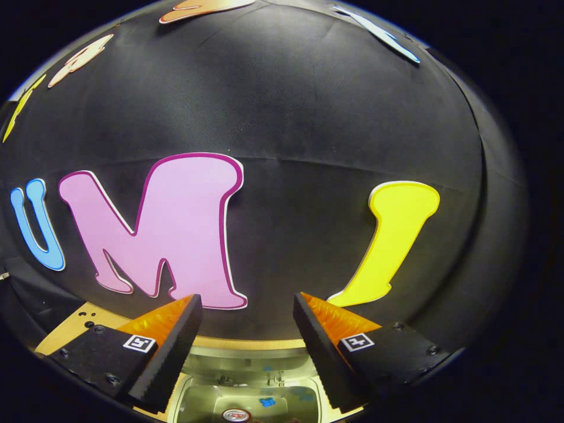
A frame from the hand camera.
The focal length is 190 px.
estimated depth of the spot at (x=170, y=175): 7.6 inches.
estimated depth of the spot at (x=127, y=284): 10.0 inches.
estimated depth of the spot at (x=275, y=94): 7.0 inches.
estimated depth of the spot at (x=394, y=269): 11.8 inches.
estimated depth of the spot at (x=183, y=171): 7.7 inches.
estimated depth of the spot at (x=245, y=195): 8.6 inches.
